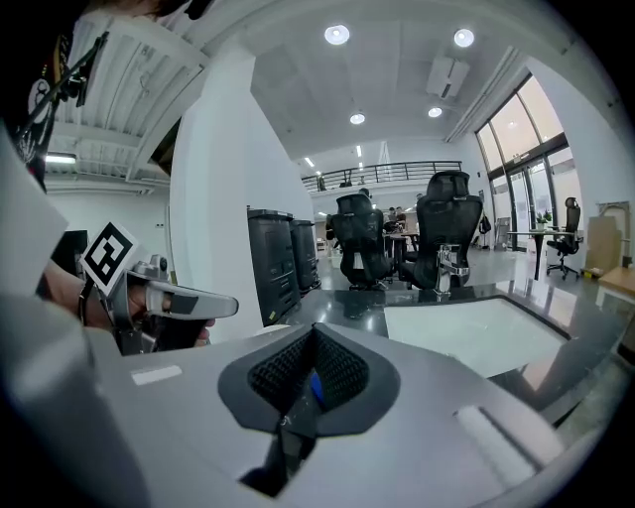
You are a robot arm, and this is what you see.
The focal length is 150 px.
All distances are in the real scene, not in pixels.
(1) Please determine how far apart the point at column 333, row 175 and the point at column 403, row 268 are. Reply in plain English.
Solution: 580.0 cm or so.
(2) farther from camera: the point at column 403, row 268 or the point at column 435, row 326? Reply in plain English.
Solution: The point at column 403, row 268 is the farther one.
(3) Depth estimate for the point at column 391, row 295, please. Reply in plain English.
Solution: I'd estimate 48.7 cm.
(4) Is the point at column 333, row 175 less than 400 cm out from the lens? (yes/no)
Solution: no
(5) Which is further into the scene, the point at column 321, row 169 or the point at column 349, row 305? Reply in plain English.
Solution: It would be the point at column 321, row 169.
